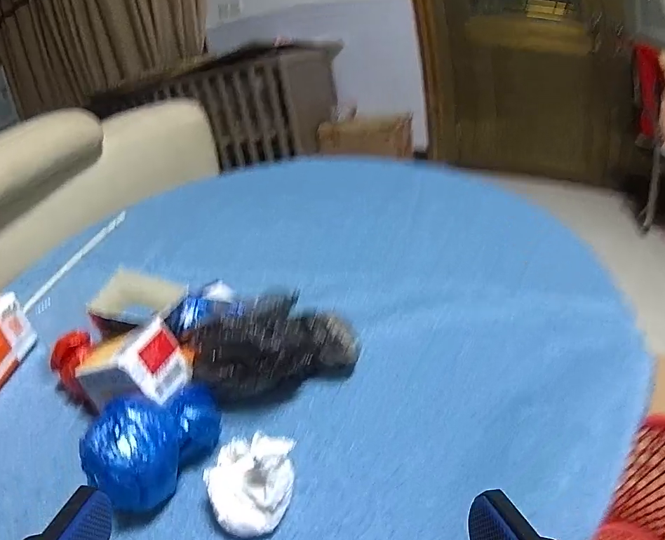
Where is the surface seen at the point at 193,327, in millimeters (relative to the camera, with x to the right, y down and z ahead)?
(-100, 40, 298)

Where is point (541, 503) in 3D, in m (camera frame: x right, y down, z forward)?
(0.117, 0.117, 0.187)

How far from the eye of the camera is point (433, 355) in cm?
30.5

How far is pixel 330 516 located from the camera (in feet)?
0.661

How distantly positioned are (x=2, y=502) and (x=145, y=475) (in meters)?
0.149

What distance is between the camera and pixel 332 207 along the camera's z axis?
576 millimetres

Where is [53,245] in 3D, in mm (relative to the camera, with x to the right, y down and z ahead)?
(-528, -73, 709)

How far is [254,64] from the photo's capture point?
1995 millimetres

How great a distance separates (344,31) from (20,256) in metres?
2.346

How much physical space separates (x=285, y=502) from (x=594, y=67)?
2.684 meters

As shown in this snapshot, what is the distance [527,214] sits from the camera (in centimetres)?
52.0

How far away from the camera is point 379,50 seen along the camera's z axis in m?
2.380

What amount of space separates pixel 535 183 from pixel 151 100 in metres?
2.305

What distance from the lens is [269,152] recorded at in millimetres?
2266

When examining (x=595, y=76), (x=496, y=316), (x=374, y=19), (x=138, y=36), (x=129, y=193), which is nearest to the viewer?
(x=496, y=316)

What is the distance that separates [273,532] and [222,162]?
2401 mm

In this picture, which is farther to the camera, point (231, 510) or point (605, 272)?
point (605, 272)

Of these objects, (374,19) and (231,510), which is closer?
(231,510)

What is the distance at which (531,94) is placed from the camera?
7.260 ft

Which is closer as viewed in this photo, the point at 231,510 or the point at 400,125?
the point at 231,510

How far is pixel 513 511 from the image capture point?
0.084 m

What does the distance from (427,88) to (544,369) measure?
246.1 cm

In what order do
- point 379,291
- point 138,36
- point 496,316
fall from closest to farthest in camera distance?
1. point 496,316
2. point 379,291
3. point 138,36
